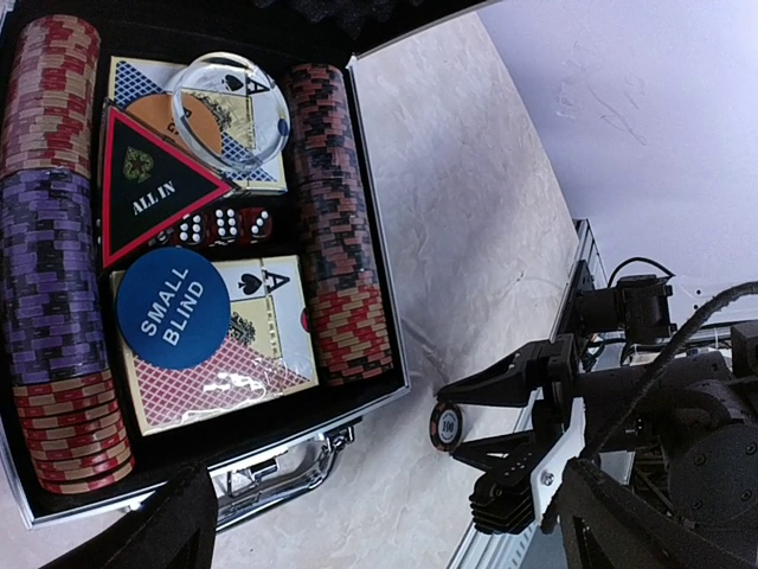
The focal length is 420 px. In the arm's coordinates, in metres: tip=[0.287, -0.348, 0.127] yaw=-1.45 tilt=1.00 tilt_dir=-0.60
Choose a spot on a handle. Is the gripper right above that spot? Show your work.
Handle: at (241, 504)
Going straight down, the gripper lands at: (228, 447)
Offset right in the image ≈ 0.017 m
Offset up in the image ≈ -0.034 m
Image right, in the arm's axes = (cos(yaw), sin(yaw)) = (cos(-1.45), sin(-1.45)) = (0.121, -0.993)
Image up, in the arm's axes = (-sin(yaw), cos(yaw)) = (0.993, 0.121)
Move = offset right × image right + offset up × image up = 0.017 × (0.121, -0.993) + (-0.034) × (0.993, 0.121) = (-0.032, -0.021) m
New position = tip + move = (0.287, -0.348) + (-0.032, -0.021) = (0.255, -0.369) m
Length of the move = √((-0.032)² + (-0.021)²) = 0.038 m
Lined up (within 0.02 m)? 0.038 ≥ 0.02, so no
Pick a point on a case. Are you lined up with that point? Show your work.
Case: at (241, 443)
Going straight down, the gripper lands at: (228, 447)
Offset right in the image ≈ 0.006 m
Offset up in the image ≈ 0.000 m
Image right, in the arm's axes = (cos(yaw), sin(yaw)) = (cos(-1.45), sin(-1.45)) = (0.121, -0.993)
Image up, in the arm's axes = (-sin(yaw), cos(yaw)) = (0.993, 0.121)
Move = offset right × image right + offset up × image up = 0.006 × (0.121, -0.993) + 0.000 × (0.993, 0.121) = (0.001, -0.006) m
New position = tip + move = (0.287, -0.348) + (0.001, -0.006) = (0.288, -0.354) m
Length of the move = √(0.001² + (-0.006)²) = 0.006 m
Lined up (within 0.02 m)? 0.006 < 0.02, so yes
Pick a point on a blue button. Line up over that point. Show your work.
Blue button: at (172, 301)
Going straight down, the gripper lands at: (228, 447)
Offset right in the image ≈ -0.026 m
Offset up in the image ≈ 0.057 m
Image right, in the arm's axes = (cos(yaw), sin(yaw)) = (cos(-1.45), sin(-1.45)) = (0.121, -0.993)
Image up, in the arm's axes = (-sin(yaw), cos(yaw)) = (0.993, 0.121)
Move = offset right × image right + offset up × image up = -0.026 × (0.121, -0.993) + 0.057 × (0.993, 0.121) = (0.053, 0.033) m
New position = tip + move = (0.287, -0.348) + (0.053, 0.033) = (0.340, -0.315) m
Length of the move = √(0.053² + 0.033²) = 0.062 m
Lined up before moving (within 0.02 m)? 0.062 ≥ 0.02, so no
